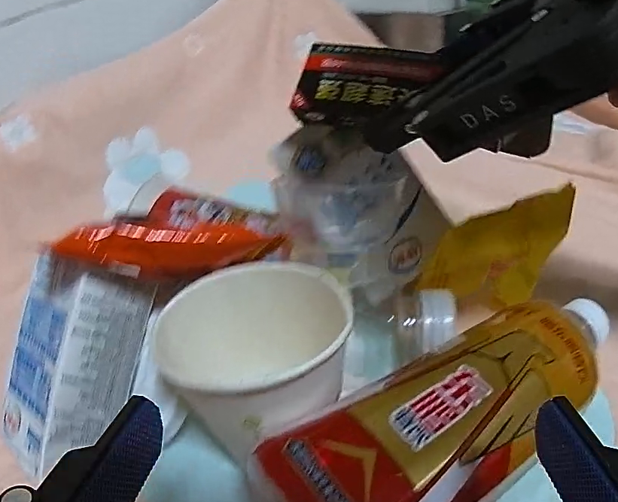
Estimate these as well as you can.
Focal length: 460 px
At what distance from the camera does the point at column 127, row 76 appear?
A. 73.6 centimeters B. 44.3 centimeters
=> B. 44.3 centimeters
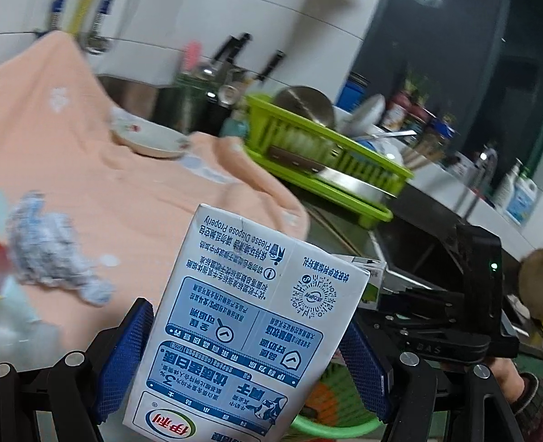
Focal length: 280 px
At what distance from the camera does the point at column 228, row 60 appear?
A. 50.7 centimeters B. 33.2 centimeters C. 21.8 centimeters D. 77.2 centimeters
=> D. 77.2 centimeters
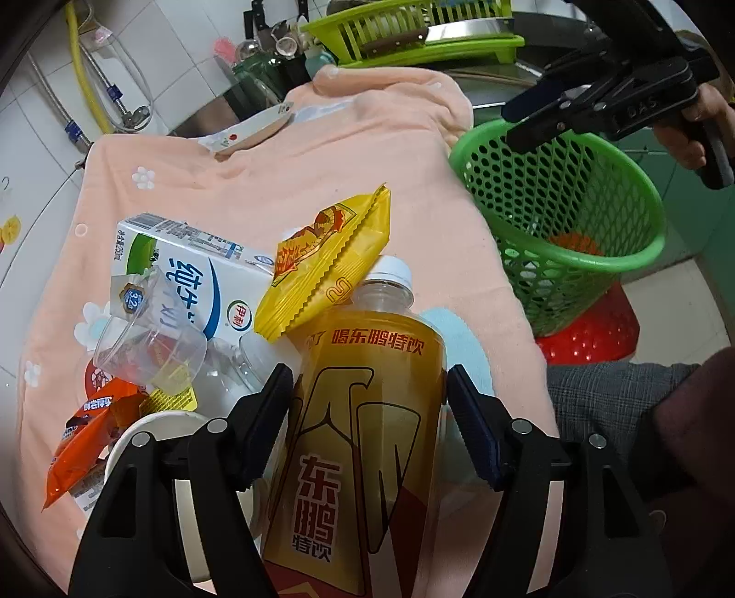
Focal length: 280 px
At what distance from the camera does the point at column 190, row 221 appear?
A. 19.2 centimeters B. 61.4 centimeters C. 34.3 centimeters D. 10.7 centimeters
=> C. 34.3 centimeters
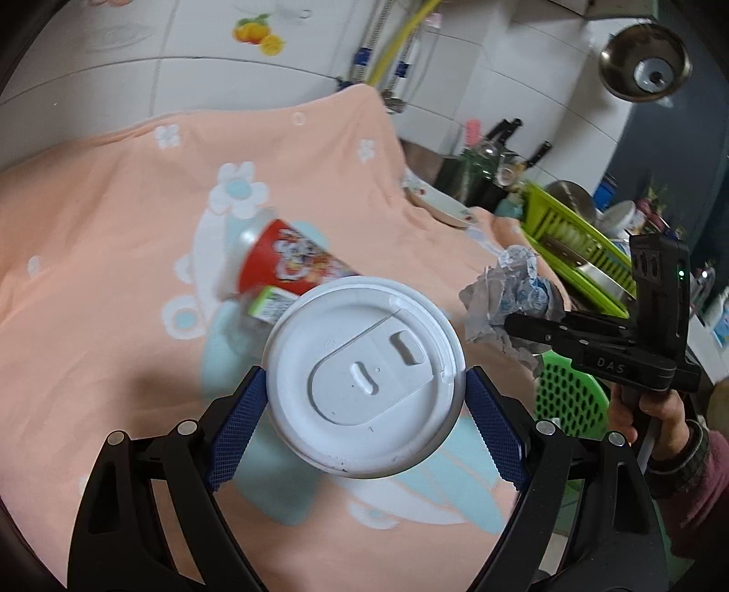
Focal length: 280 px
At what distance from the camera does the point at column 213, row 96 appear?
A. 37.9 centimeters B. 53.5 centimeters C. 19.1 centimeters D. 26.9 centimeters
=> D. 26.9 centimeters
